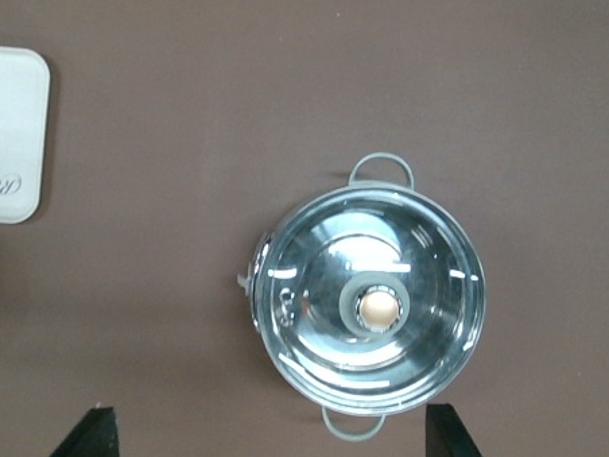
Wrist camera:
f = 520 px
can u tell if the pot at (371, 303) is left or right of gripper With respect to the fingers, the pot at (371, 303) is located on the right.
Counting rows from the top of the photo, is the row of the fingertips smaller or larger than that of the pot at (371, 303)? The row number is larger for the fingertips.
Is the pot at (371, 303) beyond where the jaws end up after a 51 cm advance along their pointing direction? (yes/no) no
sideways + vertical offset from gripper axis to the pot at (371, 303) To center the pot at (371, 303) on the tool axis, the gripper moves 7.6 cm right and 5.6 cm down.
